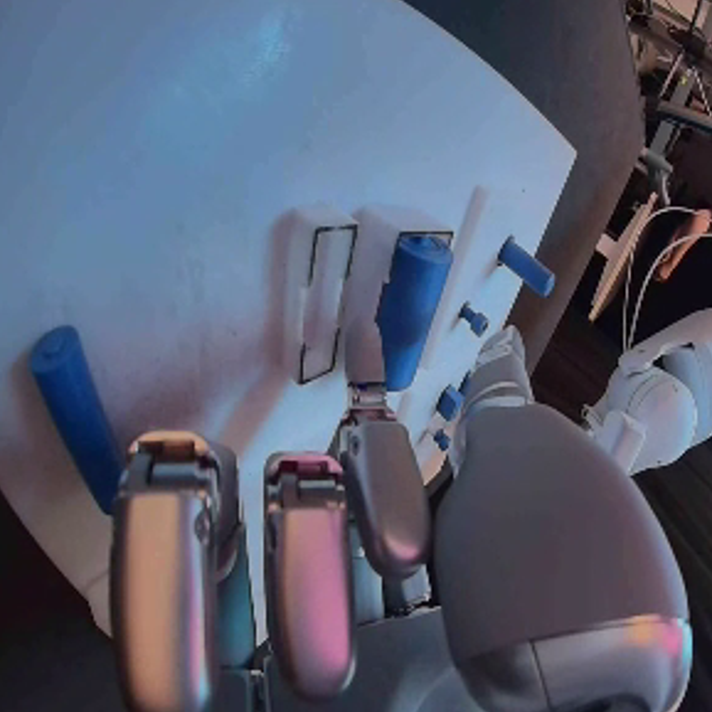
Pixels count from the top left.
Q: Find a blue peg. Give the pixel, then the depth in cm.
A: column 415, row 306, 14 cm
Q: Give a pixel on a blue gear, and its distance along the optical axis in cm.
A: The camera can't see the blue gear from here.
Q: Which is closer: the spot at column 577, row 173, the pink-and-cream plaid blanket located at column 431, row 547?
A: I can't see the pink-and-cream plaid blanket here.
